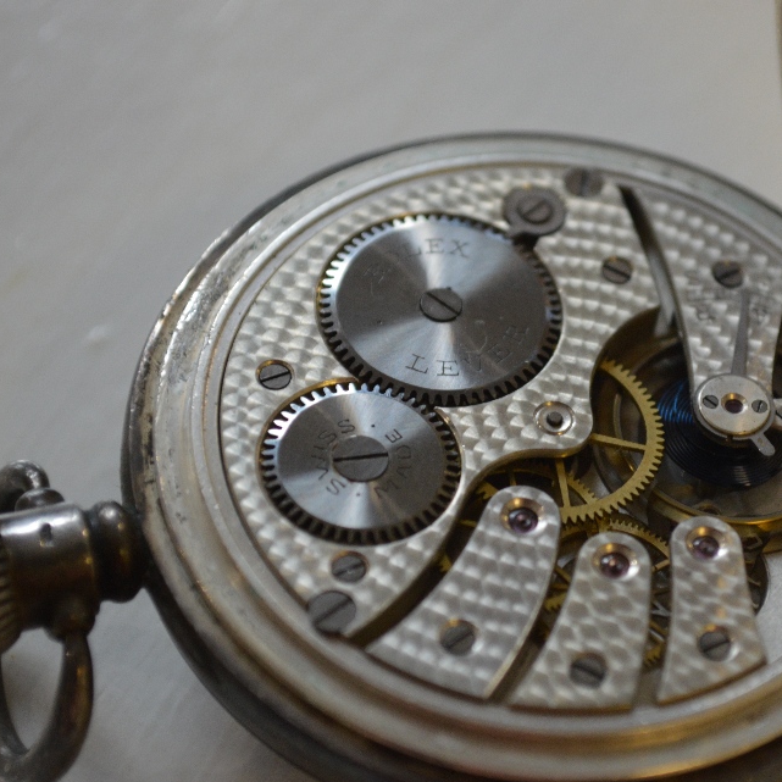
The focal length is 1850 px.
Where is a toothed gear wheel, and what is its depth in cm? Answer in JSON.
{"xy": [439, 309], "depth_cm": 10.5}
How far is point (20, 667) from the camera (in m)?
0.106
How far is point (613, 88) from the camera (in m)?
0.139
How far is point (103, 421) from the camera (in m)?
0.116
